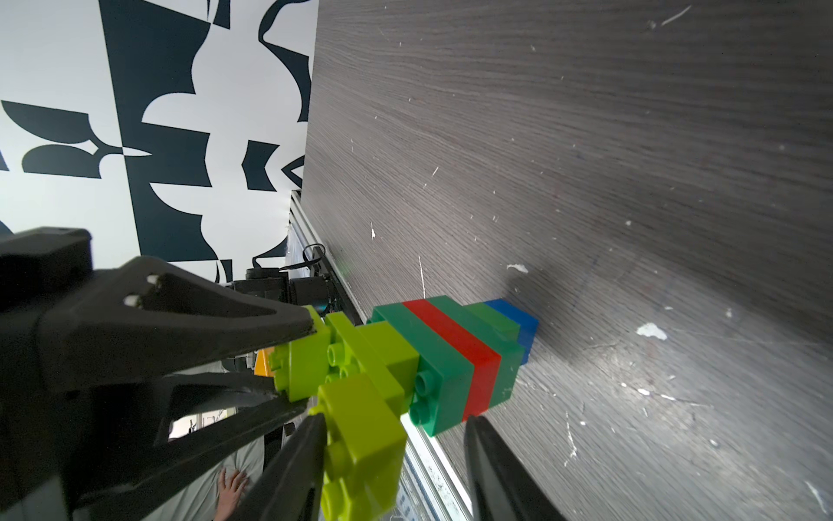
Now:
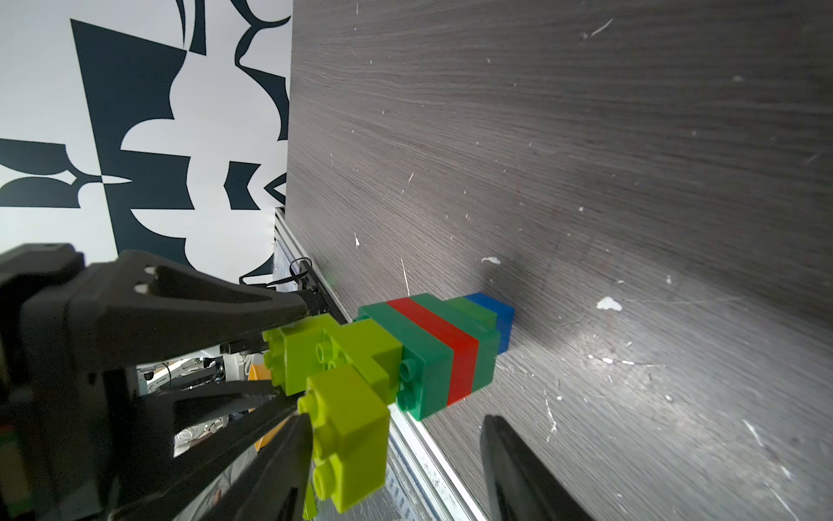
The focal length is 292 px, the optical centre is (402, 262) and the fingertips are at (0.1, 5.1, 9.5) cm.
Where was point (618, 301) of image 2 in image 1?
[663, 329]
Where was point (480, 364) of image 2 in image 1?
[500, 380]
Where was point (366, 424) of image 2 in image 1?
[381, 449]
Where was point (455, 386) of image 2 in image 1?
[472, 401]
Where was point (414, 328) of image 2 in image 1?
[432, 336]
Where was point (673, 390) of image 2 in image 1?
[720, 435]
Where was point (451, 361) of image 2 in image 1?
[470, 377]
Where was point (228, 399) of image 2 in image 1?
[229, 392]
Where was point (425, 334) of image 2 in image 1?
[444, 345]
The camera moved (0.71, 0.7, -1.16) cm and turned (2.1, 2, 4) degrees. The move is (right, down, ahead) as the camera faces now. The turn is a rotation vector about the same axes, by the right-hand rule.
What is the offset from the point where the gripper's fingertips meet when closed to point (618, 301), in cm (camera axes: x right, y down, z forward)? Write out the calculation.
In image 1: (663, 329)
Lens distortion: small
With the camera's turn undone = (663, 329) rotated by (-2.1, -2, -4) degrees = (651, 320)
Disparity in x = 651 - 618 = 33 px
Pixels from centre = 651 - 402 = 249 px
Depth = (focal length * move right - pixels from centre * move ahead) / disparity = (292 * 0.71 - 249 * (-1.16)) / 33 = (207.32 - (-288.84)) / 33 = 496.16 / 33 = 15.0 cm
Right of the camera ≈ 11.1 cm
Down from the camera ≈ 1.8 cm
Offset = (right, down, depth) - fingertips = (11.1, 1.8, 15.0) - (0.1, 5.1, 9.5) = (11.0, -3.3, 5.5) cm
Is that point where the fingertips would close? no
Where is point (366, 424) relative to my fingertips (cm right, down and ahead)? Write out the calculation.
In image 1: (381, 449)
Lens distortion: small
With the camera's turn undone = (381, 449) rotated by (-2.1, -2, -4) degrees = (384, 466)
Disparity in y = 466 - 424 = 42 px
Pixels from centre = 466 - 262 = 204 px
Depth = (focal length * move down - pixels from centre * move ahead) / disparity = (292 * 0.7 - 204 * (-1.16)) / 42 = (204.4 - (-236.64)) / 42 = 441.04 / 42 = 10.5 cm
Right of the camera ≈ -1.3 cm
Down from the camera ≈ 5.4 cm
Offset = (right, down, depth) - fingertips = (-1.3, 5.4, 10.5) - (0.1, 5.1, 9.5) = (-1.4, 0.3, 1.0) cm
Is that point where the fingertips would close? maybe
